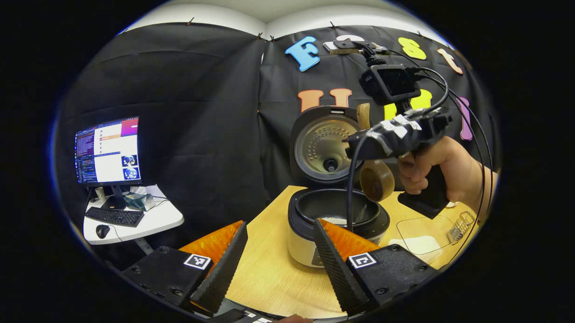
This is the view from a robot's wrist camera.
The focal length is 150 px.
- distance camera to the spot at (331,93): 72.3 centimeters
- distance camera to the spot at (362,193): 34.2 centimeters
- distance camera to the spot at (379,227): 20.3 centimeters
- distance camera to the spot at (341,161): 37.9 centimeters
- distance camera to the cooker at pixel (338,220): 37.1 centimeters
- distance camera to the spot at (331,133): 34.3 centimeters
